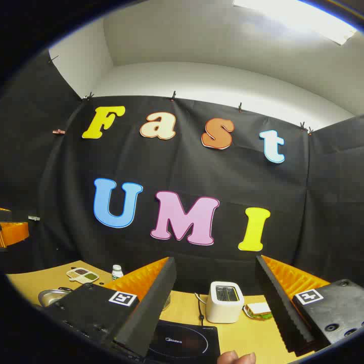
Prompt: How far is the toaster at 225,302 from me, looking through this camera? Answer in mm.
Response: approximately 410mm

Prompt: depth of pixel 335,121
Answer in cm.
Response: approximately 126.6cm

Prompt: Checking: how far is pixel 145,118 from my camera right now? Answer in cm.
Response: approximately 106.3cm

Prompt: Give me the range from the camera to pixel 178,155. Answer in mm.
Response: approximately 1022mm

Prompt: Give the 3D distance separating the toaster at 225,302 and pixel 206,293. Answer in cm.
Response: approximately 47.6cm

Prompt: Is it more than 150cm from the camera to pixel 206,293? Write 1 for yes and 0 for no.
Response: 0

